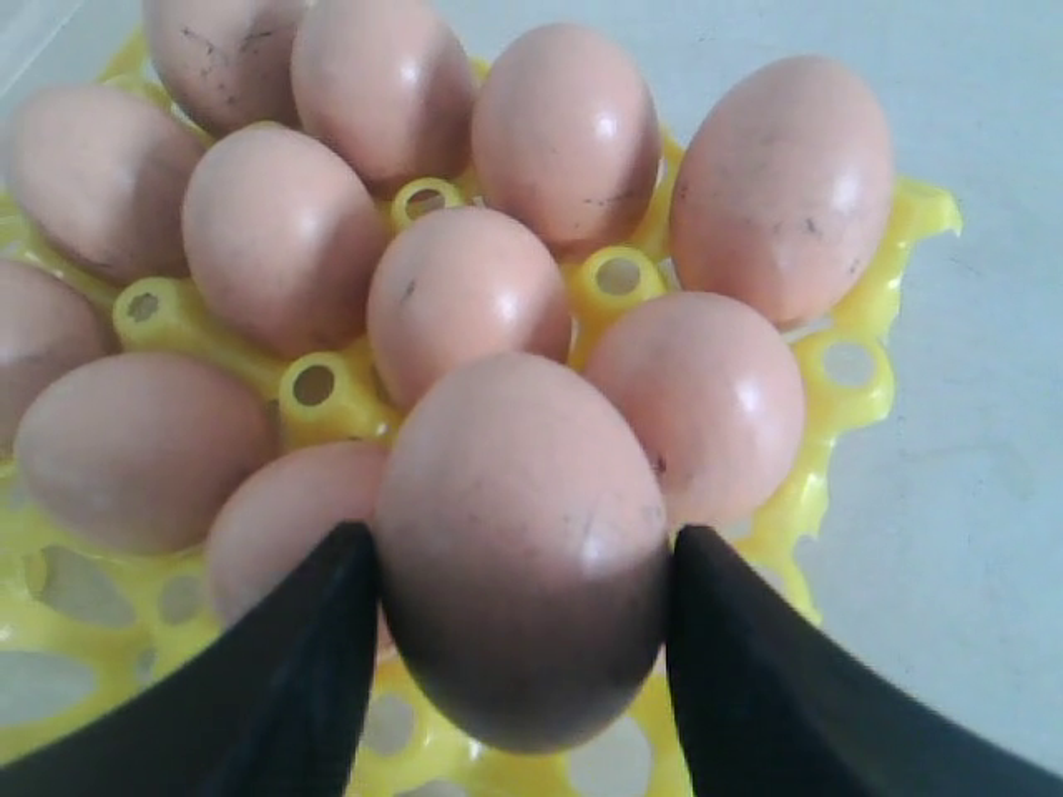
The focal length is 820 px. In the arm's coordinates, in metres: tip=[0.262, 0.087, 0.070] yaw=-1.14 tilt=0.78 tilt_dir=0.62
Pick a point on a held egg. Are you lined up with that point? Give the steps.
Held egg: pixel (522, 482)
Where the gripper would land if lowered straight down: (525, 582)
Error right in the image ≈ 0.004 m
Error up in the image ≈ 0.008 m
Image right, in the arm's axes = (cos(yaw), sin(yaw)) = (cos(-1.14), sin(-1.14)) = (0.418, -0.909)
Image up, in the arm's axes = (-sin(yaw), cos(yaw)) = (0.909, 0.418)
Move = error right × image right + error up × image up = 0.004 × (0.418, -0.909) + 0.008 × (0.909, 0.418) = (0.009, 0.000) m
Target = tip + move = (0.262, 0.087) + (0.009, 0.000) = (0.271, 0.087) m
Distance to move = √(0.009² + 0.000²) = 0.009 m
Lined up (within 0.02 m)? 0.009 < 0.02, so yes
